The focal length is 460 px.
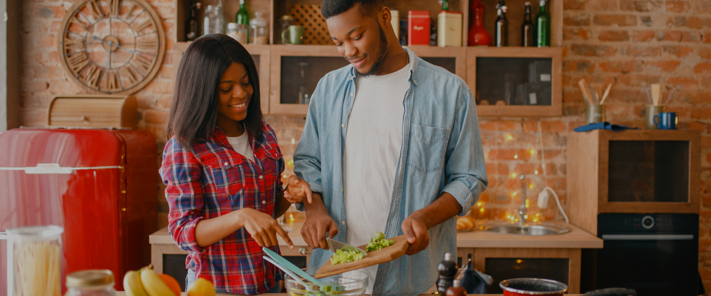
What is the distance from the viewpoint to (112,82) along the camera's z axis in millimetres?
2794

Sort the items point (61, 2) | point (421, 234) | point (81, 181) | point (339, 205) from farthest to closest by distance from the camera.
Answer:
point (61, 2) → point (81, 181) → point (339, 205) → point (421, 234)

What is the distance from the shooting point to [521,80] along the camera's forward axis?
2598 millimetres

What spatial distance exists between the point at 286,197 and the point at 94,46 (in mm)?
2235

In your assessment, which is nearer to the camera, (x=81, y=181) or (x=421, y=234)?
(x=421, y=234)

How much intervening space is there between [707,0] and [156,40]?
3.36m

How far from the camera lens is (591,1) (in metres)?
2.83

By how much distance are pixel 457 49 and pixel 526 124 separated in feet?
2.40

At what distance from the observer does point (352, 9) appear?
4.10ft

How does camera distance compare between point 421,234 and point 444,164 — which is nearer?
point 421,234

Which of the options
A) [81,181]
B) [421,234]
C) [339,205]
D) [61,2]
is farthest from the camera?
[61,2]

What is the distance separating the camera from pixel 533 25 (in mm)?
2727

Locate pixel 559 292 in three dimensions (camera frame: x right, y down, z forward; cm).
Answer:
(37, 26, 84)

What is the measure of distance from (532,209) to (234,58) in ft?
7.53

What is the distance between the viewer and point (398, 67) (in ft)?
4.65

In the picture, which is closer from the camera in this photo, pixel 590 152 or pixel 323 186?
pixel 323 186

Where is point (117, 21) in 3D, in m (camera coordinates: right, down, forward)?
(-1.45, -0.77, 2.80)

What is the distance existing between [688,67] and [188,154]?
302cm

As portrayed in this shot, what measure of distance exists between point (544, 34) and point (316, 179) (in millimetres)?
1856

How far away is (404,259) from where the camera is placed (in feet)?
4.32

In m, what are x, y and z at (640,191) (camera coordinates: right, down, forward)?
(1.52, 0.23, 2.49)

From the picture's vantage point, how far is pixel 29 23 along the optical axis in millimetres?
2781

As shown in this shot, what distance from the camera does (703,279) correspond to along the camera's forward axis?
2868 millimetres
